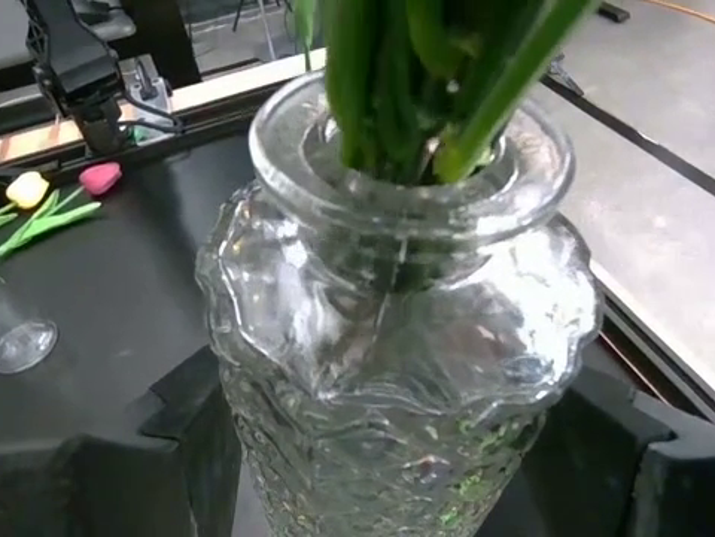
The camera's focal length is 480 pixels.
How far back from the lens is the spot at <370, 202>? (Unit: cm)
Maybe 6.4 cm.
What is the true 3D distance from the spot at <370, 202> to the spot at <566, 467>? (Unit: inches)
Around 2.3 in.
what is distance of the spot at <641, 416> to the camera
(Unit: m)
Close to 0.068 m.
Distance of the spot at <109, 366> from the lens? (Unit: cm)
The depth is 40.9 cm.
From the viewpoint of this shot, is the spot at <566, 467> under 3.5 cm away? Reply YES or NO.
NO
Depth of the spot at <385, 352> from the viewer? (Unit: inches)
Its depth is about 2.7 in.
